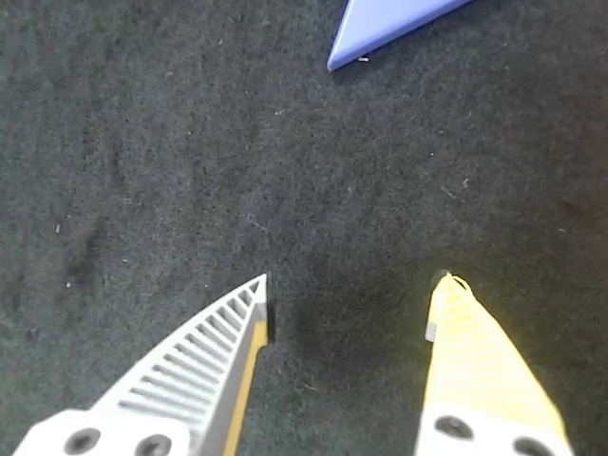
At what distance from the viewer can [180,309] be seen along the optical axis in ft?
0.47

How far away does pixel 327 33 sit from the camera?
0.467 ft

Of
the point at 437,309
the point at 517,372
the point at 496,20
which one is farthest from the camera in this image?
the point at 496,20

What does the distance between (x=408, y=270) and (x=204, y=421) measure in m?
0.08

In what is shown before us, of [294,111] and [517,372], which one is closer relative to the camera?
[517,372]

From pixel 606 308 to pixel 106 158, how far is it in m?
0.17

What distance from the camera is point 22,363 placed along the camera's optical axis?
0.15m

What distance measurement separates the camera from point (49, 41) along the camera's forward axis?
0.497 ft

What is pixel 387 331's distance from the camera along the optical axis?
0.14 m

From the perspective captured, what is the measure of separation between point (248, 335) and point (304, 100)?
80 mm

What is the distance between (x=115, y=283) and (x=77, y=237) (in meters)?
0.02

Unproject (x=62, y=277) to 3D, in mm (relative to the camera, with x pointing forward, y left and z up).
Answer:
(149, 83, -17)

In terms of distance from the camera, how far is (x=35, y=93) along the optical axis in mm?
152

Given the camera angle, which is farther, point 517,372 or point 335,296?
point 335,296

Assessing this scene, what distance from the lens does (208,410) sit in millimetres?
80

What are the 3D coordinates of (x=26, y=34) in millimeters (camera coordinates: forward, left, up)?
(152, 99, 69)

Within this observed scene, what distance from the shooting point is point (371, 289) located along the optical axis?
139mm
